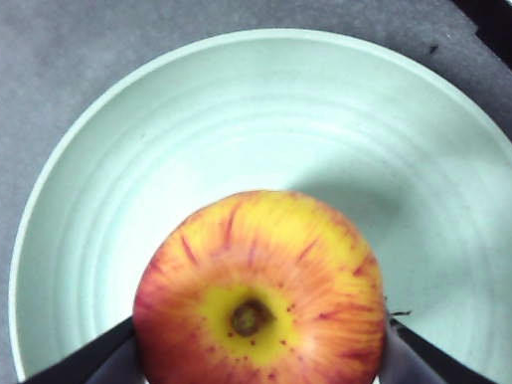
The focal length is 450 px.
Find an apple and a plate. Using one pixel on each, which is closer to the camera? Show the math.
Apple: pixel (258, 302), depth: about 11.0 cm
Plate: pixel (329, 116), depth: about 17.5 cm
Compare the depths: 11.0 < 17.5
Answer: apple
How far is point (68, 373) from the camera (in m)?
0.09
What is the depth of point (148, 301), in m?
0.11
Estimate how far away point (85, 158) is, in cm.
18.1
